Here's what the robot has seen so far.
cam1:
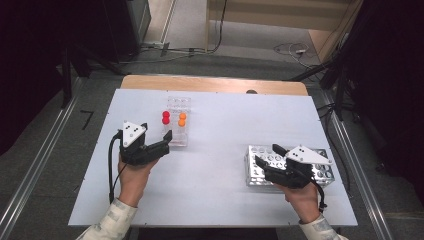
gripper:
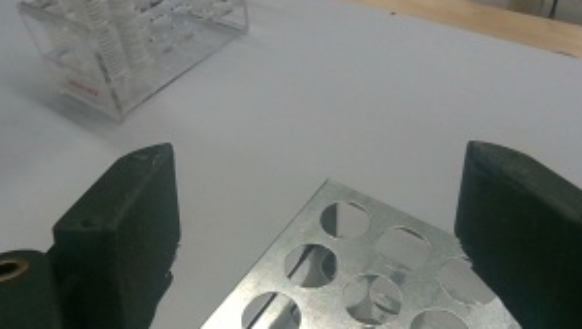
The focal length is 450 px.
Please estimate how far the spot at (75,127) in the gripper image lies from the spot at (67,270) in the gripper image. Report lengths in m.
0.292 metres
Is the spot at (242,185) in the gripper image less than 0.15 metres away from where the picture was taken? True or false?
false
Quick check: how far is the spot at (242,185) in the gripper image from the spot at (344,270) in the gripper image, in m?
0.142 metres
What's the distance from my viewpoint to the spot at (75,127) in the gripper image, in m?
0.331 metres
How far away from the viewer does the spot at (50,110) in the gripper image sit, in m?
0.345 metres
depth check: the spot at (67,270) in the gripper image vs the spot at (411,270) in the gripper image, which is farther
the spot at (411,270) in the gripper image
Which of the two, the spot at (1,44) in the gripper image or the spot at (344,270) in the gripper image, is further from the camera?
the spot at (1,44) in the gripper image
